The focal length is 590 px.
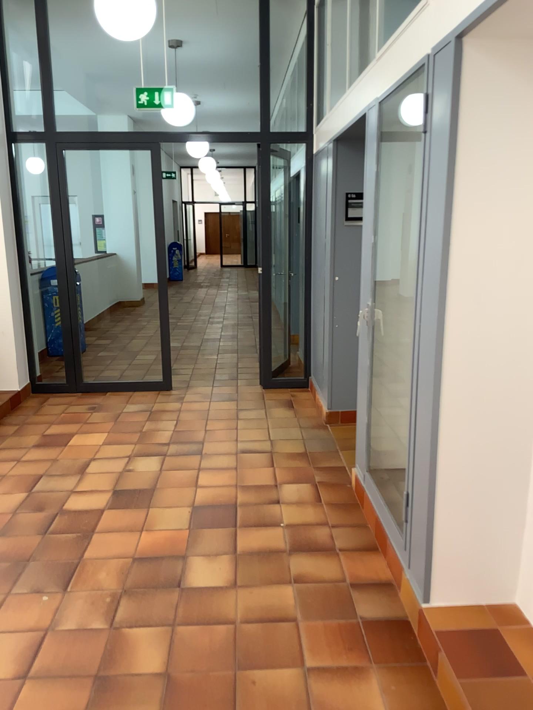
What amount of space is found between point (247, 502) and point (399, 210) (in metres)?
1.85

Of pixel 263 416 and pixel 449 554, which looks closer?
pixel 449 554

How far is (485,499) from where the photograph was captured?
225 cm

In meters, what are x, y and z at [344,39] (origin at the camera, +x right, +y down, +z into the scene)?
(0.44, -1.74, 3.32)

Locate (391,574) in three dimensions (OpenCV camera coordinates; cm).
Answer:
(57, 103, 267)

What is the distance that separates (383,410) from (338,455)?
72 cm

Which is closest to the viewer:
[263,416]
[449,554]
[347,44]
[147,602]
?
[449,554]

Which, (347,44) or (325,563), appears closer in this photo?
(325,563)

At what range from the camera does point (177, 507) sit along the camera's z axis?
10.9 feet

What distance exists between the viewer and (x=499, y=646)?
2.07 m

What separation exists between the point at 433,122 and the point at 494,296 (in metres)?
0.64

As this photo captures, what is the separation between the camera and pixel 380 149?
10.4ft

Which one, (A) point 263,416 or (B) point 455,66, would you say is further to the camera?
(A) point 263,416

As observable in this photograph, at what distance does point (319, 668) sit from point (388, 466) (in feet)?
4.89

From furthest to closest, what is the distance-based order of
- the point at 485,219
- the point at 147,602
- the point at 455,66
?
the point at 147,602
the point at 485,219
the point at 455,66

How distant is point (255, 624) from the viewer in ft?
7.73

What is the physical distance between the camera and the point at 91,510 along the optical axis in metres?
3.28

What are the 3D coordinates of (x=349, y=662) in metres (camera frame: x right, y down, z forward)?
(0.31, 1.15, 2.14)

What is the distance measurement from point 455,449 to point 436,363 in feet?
1.12

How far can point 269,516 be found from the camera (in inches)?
127

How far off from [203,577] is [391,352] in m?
1.60

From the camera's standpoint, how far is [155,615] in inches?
94.7

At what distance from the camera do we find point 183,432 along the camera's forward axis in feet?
14.7
